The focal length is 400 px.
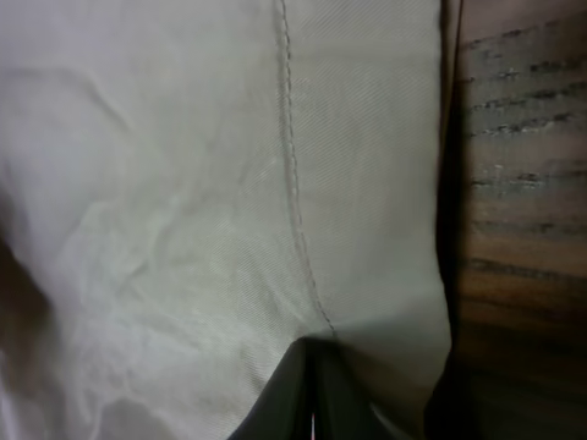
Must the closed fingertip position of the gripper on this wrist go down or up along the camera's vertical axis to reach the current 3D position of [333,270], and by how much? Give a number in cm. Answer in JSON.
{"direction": "up", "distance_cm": 2.3}

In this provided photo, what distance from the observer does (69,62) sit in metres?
0.137

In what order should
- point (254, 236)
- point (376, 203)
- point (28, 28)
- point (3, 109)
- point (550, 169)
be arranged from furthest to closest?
1. point (3, 109)
2. point (28, 28)
3. point (254, 236)
4. point (376, 203)
5. point (550, 169)

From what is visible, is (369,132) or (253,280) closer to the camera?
(369,132)

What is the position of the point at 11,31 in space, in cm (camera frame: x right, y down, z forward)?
(-10.8, -7.2, 15.5)

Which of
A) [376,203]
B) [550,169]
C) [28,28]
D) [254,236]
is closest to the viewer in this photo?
[550,169]

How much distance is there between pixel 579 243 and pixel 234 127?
0.245 ft

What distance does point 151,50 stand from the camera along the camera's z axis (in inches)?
4.29

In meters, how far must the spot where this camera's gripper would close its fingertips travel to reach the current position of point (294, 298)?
0.016

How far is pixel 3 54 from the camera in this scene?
166 millimetres

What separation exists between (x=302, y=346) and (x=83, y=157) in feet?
0.364

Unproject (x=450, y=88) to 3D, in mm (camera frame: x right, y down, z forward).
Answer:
(27, -22, 66)

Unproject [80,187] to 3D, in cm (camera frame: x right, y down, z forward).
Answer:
(-8.2, -1.2, 15.5)

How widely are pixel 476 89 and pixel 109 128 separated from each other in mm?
114

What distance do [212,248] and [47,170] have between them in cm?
10.1

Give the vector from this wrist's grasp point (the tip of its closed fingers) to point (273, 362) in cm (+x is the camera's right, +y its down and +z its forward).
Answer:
(-1.0, 0.4, 1.4)

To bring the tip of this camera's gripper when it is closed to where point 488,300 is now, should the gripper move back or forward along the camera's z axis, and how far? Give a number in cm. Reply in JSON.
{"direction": "back", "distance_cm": 2.3}

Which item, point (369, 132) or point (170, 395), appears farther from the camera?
point (170, 395)

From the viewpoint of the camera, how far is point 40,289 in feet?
0.679

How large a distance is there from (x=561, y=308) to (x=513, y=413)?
0.082 feet

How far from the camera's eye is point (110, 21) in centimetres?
11.7

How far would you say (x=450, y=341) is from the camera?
79 millimetres

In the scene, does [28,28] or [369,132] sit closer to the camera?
[369,132]

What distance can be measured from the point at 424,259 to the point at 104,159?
113mm

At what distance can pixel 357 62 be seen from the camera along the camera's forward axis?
0.074 metres

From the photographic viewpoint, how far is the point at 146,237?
132 millimetres

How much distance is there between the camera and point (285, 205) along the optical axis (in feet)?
0.309
